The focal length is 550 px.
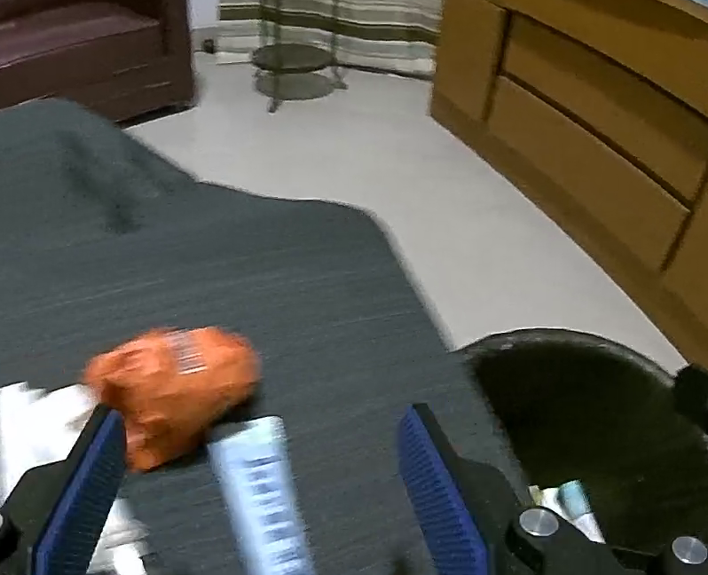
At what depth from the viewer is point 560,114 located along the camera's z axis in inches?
48.78

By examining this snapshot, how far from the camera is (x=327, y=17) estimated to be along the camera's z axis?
1.879 m

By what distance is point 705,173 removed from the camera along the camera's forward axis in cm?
90.2

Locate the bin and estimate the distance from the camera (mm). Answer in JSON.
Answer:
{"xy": [601, 408], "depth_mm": 380}

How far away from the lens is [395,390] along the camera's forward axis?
20.7cm

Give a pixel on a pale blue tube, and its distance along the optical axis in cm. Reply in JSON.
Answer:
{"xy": [273, 532], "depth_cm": 15.0}

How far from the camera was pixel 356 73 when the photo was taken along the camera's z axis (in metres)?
2.050

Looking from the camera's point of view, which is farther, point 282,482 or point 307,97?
point 307,97

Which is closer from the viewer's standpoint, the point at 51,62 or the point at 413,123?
the point at 51,62

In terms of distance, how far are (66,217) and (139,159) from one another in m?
0.108

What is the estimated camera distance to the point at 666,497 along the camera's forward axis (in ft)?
1.056

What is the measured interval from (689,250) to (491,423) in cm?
102.9

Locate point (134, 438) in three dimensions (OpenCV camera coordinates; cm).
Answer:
(-7.0, 5.0, 16.3)

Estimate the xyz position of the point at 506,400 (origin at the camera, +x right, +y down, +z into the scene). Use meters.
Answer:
(0.115, 0.083, 0.393)

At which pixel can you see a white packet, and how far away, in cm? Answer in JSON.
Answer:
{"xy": [25, 435], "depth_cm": 15.9}

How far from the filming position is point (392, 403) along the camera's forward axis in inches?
7.98

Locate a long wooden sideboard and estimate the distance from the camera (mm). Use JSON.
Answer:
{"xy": [655, 142], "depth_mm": 1001}

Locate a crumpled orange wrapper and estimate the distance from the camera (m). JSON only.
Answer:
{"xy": [176, 390], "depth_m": 0.163}

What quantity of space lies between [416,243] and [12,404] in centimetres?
115.1

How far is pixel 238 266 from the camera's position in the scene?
251 millimetres

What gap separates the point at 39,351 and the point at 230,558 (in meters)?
0.120

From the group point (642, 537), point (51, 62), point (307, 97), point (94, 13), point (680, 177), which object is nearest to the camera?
point (642, 537)
